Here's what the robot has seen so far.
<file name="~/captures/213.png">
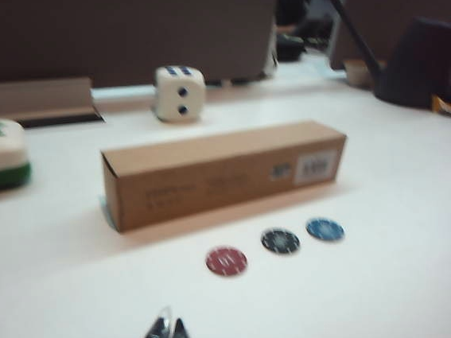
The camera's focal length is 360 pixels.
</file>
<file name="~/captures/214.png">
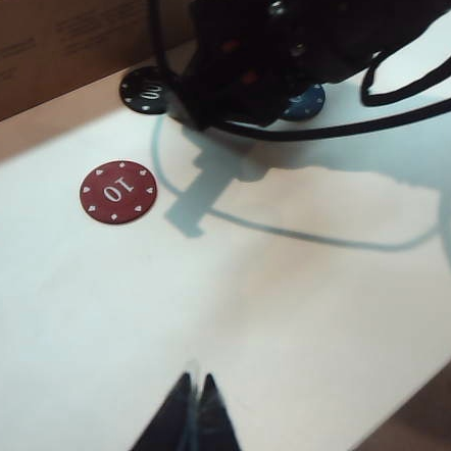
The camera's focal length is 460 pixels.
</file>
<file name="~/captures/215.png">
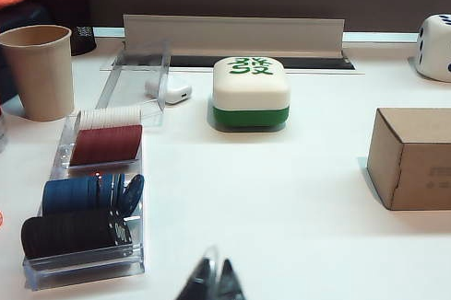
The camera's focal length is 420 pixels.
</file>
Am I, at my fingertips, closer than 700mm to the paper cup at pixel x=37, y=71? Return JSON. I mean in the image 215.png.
{"estimate": true}

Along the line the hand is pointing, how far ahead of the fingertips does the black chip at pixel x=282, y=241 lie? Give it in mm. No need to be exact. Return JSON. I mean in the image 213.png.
{"estimate_mm": 230}

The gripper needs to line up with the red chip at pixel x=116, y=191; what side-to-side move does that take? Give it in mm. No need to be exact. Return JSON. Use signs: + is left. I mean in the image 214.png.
{"left_mm": 56}

